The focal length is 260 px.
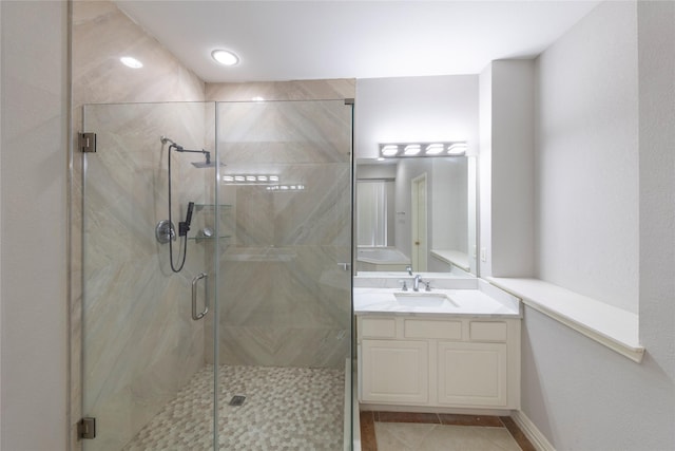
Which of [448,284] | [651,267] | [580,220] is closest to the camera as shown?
[651,267]

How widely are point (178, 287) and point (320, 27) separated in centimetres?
189

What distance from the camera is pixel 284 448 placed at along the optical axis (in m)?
1.46

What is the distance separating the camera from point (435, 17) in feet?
4.98

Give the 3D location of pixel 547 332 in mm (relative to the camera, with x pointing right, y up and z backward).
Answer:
(1168, -591, -1444)

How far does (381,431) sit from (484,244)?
1.53m

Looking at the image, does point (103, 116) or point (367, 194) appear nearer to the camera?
point (103, 116)

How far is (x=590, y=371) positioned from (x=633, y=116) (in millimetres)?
1216

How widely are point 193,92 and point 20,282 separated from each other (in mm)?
1648

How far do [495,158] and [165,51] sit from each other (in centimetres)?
248

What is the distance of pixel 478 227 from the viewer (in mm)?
2160

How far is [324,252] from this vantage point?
5.49 feet

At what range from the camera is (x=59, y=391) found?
124cm

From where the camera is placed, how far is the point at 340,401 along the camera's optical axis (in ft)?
5.60

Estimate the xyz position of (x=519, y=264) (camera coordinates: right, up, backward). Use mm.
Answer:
(1371, -294, -1961)

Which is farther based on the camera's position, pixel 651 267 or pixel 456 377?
pixel 456 377

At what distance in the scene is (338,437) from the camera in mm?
1525

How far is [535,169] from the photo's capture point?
6.34 ft

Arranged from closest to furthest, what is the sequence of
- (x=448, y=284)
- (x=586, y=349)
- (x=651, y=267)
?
1. (x=651, y=267)
2. (x=586, y=349)
3. (x=448, y=284)

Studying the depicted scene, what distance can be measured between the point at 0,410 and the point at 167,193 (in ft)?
3.85

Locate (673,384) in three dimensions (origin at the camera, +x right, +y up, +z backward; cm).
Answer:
(111, -53, -86)

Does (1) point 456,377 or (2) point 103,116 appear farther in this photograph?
(1) point 456,377

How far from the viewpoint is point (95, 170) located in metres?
1.38
